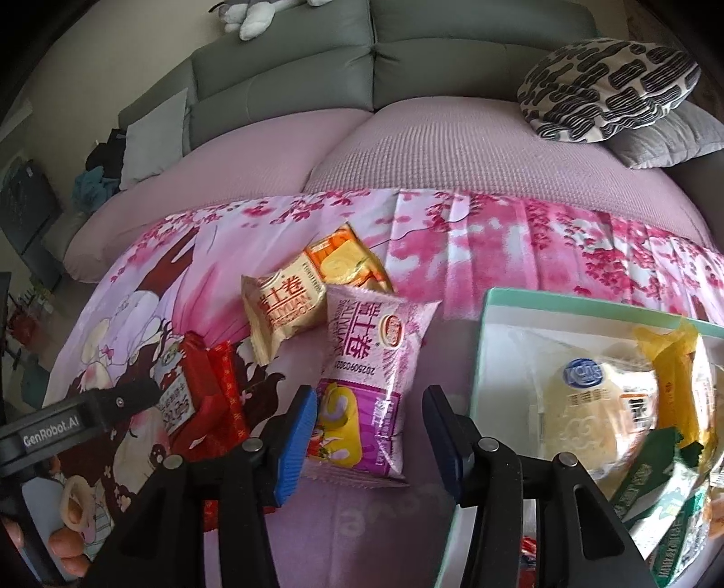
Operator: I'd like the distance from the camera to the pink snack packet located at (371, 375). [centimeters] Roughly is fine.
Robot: 12 cm
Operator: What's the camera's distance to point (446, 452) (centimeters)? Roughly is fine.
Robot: 8 cm
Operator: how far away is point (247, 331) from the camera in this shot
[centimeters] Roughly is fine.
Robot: 19 cm
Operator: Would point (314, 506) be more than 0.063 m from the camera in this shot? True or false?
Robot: true
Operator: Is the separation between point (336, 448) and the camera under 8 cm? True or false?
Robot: false
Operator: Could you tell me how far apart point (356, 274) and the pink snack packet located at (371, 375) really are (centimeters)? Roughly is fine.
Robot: 7 cm
